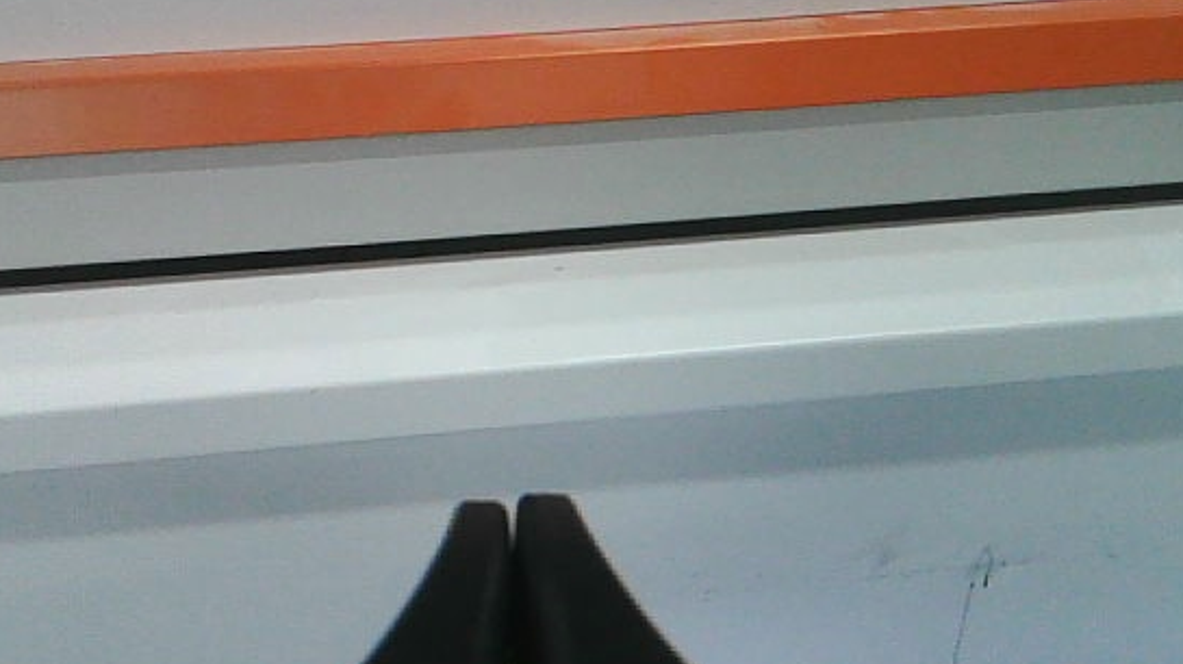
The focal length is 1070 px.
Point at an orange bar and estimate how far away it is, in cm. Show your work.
Position in the image: (537, 79)
Edge pixels: (533, 35), (538, 124)
Size in pixels = sqrt((538 - 533)^2 + (124 - 35)^2) = 89 px
Real size ≈ 2.6 cm
Distance from the camera = focal length * real size / size in pixels = 1070 * 2.6 / 89 = 31.3 cm
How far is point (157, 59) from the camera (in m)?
0.302
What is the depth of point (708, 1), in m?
0.317
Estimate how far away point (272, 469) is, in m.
0.308
